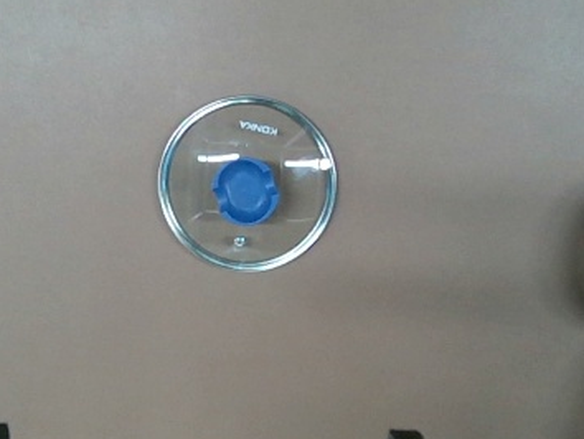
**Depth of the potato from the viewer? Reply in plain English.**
I can't tell, because I don't see any potato.

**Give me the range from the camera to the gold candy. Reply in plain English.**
This photo doesn't show any gold candy.

